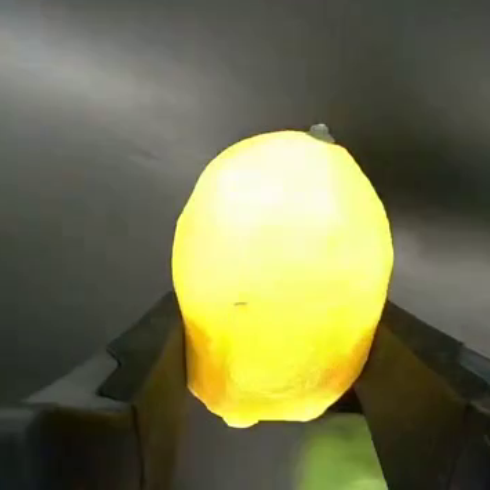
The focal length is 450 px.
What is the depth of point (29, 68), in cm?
20.5
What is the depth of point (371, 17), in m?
0.154
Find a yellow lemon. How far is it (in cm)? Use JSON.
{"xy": [283, 250], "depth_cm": 8.4}
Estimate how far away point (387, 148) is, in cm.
16.4
